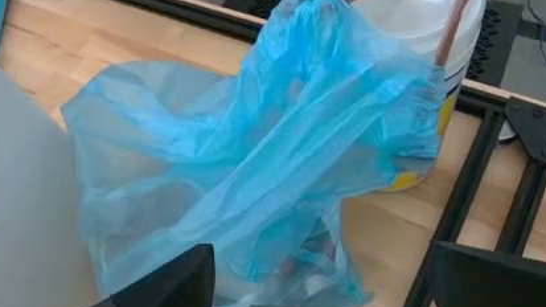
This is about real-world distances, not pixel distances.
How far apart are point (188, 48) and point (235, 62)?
77mm

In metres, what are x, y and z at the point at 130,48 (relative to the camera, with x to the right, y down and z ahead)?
(-0.199, -0.146, 0.611)

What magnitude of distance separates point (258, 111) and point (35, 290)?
0.773 ft

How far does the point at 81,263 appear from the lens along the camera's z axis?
39.0 centimetres

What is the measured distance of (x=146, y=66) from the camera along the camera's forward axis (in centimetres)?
39.4

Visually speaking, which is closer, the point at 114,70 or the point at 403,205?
the point at 114,70

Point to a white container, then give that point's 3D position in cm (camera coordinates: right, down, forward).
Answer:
[425, 24], at (9.3, -7.8, 26.4)

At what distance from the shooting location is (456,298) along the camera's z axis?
0.087m

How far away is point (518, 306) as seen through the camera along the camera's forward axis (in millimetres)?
68

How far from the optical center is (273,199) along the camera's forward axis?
25.4 centimetres

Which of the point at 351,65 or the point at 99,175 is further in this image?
the point at 99,175

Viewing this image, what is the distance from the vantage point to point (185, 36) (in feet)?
1.966

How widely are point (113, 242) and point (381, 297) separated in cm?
25.1

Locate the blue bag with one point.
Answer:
(251, 155)

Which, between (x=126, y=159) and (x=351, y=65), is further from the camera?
(x=126, y=159)

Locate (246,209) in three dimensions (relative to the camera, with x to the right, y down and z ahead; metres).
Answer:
(-0.016, 0.034, 0.256)

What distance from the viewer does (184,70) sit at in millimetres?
393

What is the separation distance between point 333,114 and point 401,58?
0.047 metres

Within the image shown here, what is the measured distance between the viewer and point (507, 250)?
1.250 ft
